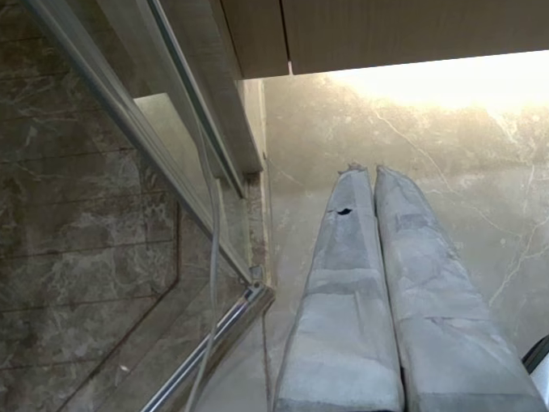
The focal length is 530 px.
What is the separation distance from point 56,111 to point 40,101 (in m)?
0.034

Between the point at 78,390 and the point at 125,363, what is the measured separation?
66 mm

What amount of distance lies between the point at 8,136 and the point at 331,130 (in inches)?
19.75

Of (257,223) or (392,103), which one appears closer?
(257,223)

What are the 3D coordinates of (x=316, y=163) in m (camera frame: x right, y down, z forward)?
(0.065, -0.065, 0.810)

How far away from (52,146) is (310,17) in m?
0.489

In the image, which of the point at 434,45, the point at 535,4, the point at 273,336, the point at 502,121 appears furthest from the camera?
the point at 502,121

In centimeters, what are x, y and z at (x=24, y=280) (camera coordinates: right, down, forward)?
(-34.3, 10.3, 75.3)

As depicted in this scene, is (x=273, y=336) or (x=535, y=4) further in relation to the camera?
(x=273, y=336)

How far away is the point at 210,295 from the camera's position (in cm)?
71.6

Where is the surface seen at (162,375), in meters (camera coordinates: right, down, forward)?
(-0.142, 0.218, 0.681)

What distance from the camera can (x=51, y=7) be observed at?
0.752ft

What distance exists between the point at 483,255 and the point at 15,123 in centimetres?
74.4

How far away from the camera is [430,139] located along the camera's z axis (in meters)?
0.805

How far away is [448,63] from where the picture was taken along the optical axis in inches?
33.35

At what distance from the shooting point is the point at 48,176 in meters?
0.816

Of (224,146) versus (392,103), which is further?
(392,103)

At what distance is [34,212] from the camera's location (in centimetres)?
79.5

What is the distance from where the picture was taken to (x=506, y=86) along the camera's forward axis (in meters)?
0.822

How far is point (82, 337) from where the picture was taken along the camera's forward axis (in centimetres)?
71.2

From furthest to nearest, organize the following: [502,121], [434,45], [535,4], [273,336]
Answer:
[502,121] → [273,336] → [434,45] → [535,4]

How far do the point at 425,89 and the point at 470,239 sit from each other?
0.851 ft

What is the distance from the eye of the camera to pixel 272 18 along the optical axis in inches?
21.30
